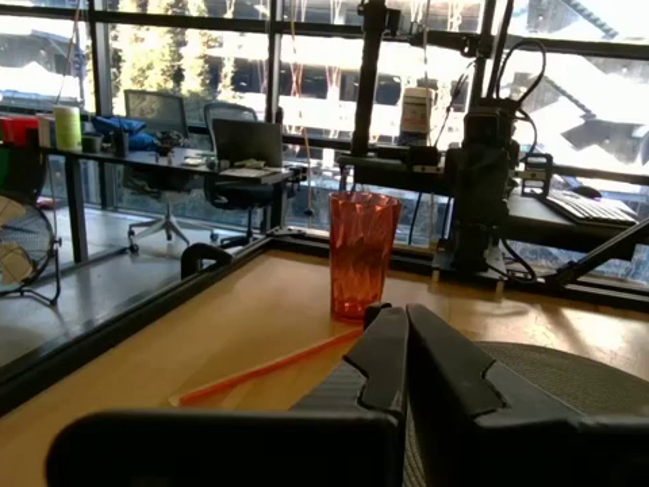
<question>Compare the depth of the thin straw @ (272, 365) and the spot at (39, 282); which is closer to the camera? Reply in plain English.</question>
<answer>In the depth comparison of the thin straw @ (272, 365) and the spot at (39, 282), the closer one is the thin straw @ (272, 365).</answer>
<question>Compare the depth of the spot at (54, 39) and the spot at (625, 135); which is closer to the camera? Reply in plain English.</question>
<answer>In the depth comparison of the spot at (54, 39) and the spot at (625, 135), the closer one is the spot at (625, 135).</answer>
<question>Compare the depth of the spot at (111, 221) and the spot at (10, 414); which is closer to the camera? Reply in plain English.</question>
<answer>In the depth comparison of the spot at (111, 221) and the spot at (10, 414), the closer one is the spot at (10, 414).</answer>
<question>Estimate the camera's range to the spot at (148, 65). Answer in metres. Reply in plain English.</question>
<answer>Looking through the camera, the spot at (148, 65) is about 3.06 meters away.</answer>
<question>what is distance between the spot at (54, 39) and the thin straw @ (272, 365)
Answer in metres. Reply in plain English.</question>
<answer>Going straight from the spot at (54, 39) to the thin straw @ (272, 365) covers 3.56 meters.</answer>
